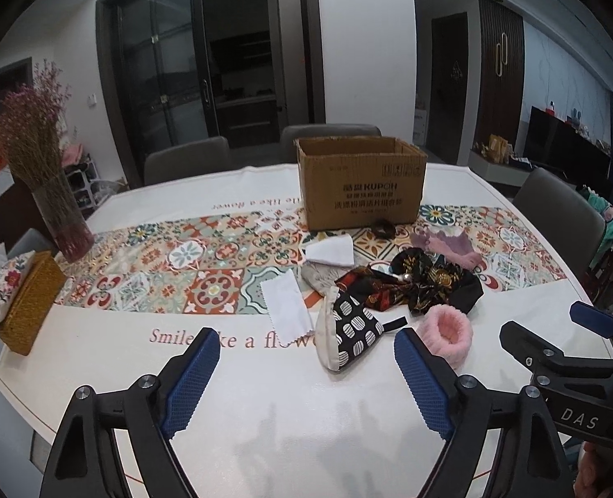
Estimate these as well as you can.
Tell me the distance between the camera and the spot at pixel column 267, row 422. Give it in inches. 9 inches
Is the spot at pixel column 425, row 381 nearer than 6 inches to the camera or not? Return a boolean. true
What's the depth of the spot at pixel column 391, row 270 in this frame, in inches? 16 inches
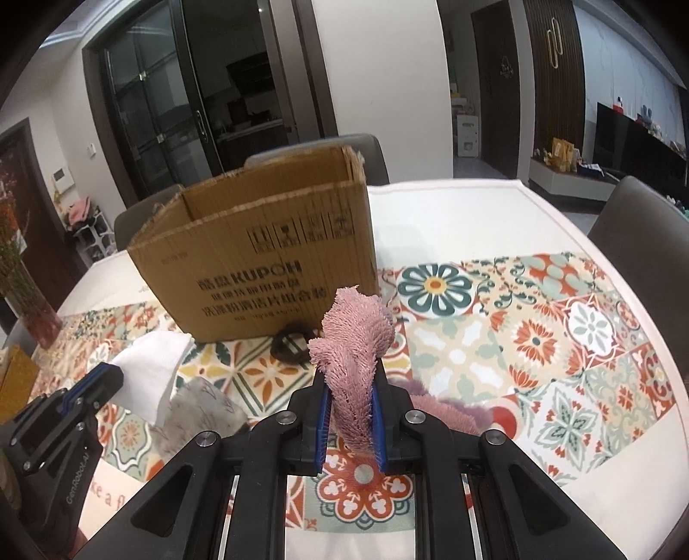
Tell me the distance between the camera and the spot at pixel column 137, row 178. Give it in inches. 51 inches
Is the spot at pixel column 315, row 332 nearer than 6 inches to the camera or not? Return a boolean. false
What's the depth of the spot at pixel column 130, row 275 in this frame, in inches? 19 inches
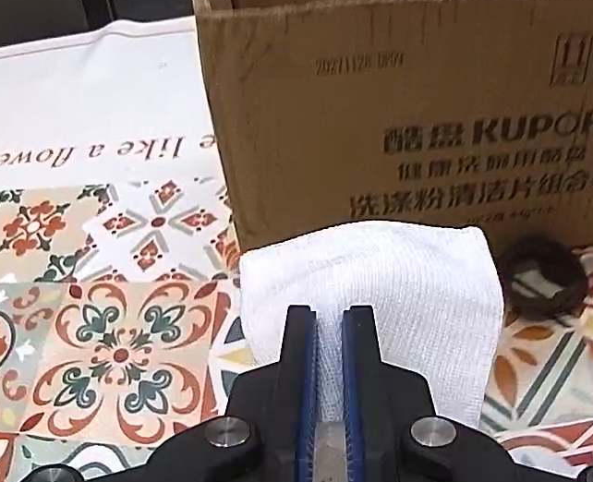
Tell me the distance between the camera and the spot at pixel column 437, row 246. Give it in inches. 6 inches
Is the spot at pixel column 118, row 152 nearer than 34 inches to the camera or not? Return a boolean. true
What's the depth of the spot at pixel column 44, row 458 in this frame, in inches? 9 inches
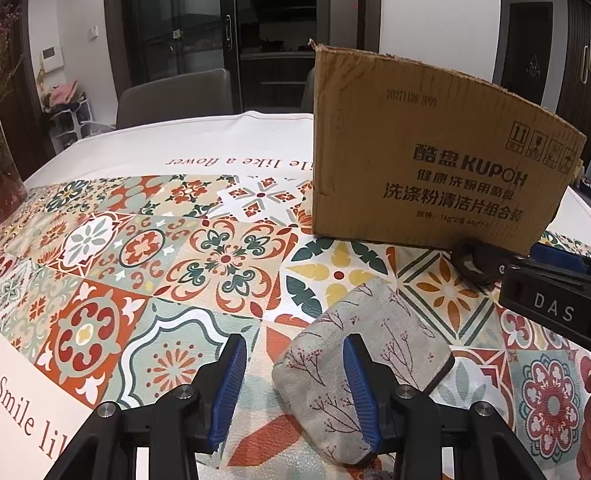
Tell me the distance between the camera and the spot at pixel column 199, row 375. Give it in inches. 3 inches
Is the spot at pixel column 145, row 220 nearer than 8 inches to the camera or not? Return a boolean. false
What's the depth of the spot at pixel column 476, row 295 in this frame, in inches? 7 inches
